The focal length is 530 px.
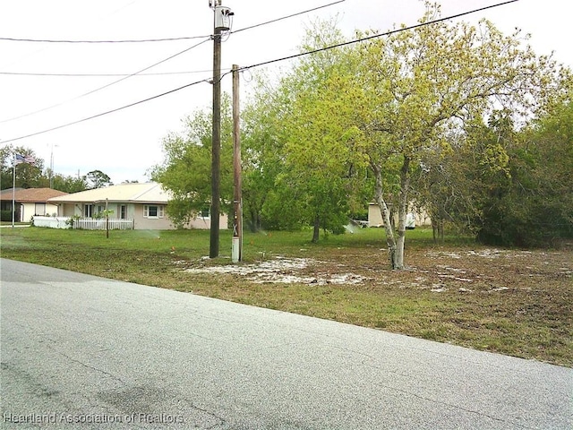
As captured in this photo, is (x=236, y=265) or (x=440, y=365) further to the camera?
(x=236, y=265)

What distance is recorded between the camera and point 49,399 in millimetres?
4551

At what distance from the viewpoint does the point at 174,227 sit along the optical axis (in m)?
44.5

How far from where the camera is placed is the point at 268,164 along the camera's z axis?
27516mm

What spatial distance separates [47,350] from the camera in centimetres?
605

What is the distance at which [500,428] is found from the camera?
405cm

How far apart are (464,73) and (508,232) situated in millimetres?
14950

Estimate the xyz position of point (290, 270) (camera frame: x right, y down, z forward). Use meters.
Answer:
(0.12, 1.67, 16.16)

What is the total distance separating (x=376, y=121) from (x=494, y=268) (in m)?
6.22

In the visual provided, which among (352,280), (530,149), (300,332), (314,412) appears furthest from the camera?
(530,149)

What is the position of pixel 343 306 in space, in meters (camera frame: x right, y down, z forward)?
(1.04, 1.67, 9.70)

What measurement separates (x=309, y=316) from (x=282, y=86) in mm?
20222

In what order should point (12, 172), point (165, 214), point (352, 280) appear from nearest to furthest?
point (352, 280), point (165, 214), point (12, 172)

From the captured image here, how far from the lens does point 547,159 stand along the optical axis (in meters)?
24.7

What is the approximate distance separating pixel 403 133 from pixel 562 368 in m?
9.94

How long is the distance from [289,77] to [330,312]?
19.6 m

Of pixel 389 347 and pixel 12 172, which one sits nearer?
pixel 389 347

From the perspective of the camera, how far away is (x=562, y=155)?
955 inches

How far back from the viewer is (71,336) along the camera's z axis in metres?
6.76

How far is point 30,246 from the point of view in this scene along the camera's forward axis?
80.0 ft

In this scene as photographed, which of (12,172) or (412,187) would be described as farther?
(12,172)

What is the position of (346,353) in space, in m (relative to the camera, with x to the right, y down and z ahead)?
(0.69, 1.61, 6.19)

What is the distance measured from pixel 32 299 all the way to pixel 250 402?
6618 mm
